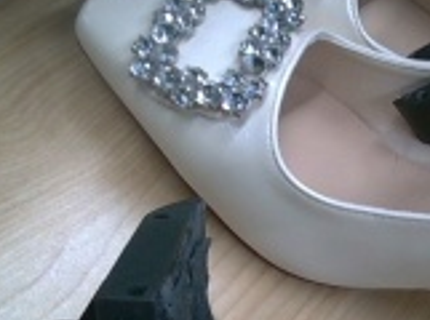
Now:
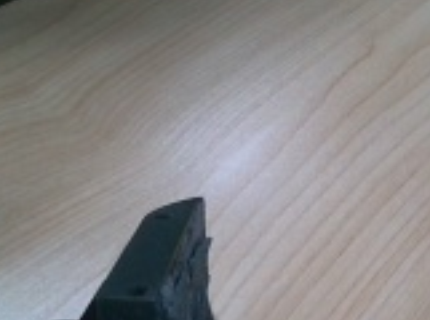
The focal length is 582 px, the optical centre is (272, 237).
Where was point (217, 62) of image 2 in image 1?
hidden
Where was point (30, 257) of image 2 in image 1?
out of view
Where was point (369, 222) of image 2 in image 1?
hidden
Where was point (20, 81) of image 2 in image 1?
out of view
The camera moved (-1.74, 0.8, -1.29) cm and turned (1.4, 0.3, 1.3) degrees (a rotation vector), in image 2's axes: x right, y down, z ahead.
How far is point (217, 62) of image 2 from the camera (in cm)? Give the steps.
In image 1: hidden, so can't triangulate
Estimated depth ≈ 23.5 cm
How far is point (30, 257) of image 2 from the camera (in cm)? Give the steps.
In image 1: out of view, so can't triangulate
Estimated depth ≈ 17.6 cm
